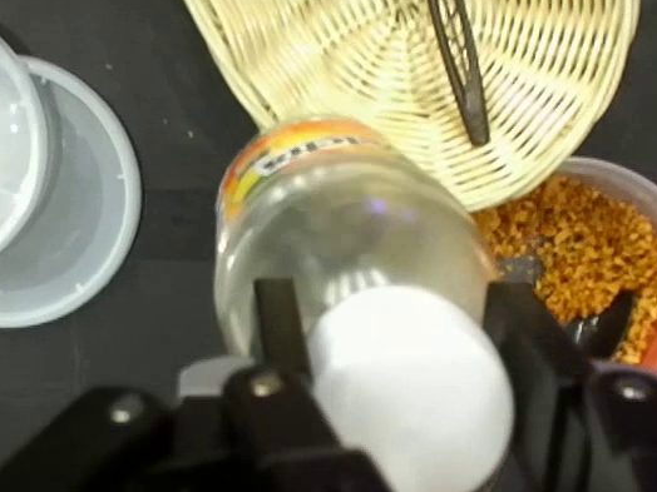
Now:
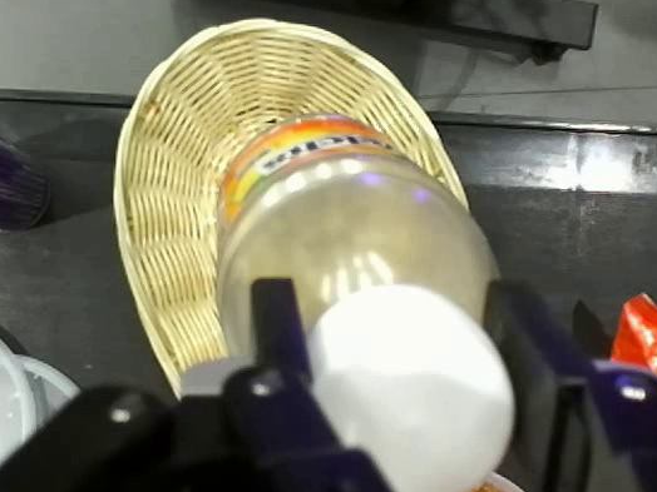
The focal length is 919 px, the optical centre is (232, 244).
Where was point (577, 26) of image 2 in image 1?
out of view
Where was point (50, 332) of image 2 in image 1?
[58, 22]
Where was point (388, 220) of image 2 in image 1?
moved
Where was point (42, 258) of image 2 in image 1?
out of view
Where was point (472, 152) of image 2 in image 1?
out of view
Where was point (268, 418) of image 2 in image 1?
on the gripper
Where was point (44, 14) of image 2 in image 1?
out of view
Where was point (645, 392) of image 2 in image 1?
on the gripper
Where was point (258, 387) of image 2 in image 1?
on the gripper
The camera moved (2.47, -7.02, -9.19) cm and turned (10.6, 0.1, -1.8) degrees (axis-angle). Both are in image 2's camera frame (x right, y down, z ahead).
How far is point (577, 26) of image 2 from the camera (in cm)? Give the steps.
Match in image 1: out of view, so can't triangulate
Depth by eye ≈ 129.2 cm
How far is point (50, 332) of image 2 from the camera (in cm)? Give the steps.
Match in image 1: (58, 22)
Lens distortion: small
With the camera's turn undone = (58, 22) rotated by (-10.6, -0.1, 1.8) degrees = (65, 191)
Shift in y = 191 - 332 = -141 px
Pixels from centre = 191 - 244 = -53 px
Depth = (focal length × move down - pixels from centre × move ahead) / shift = (919 × (-7.02) - (-53) × (-9.19)) / (-141) = (-6451.38 - 487.07) / (-141) = -6938.45 / (-141) = 49.2 cm
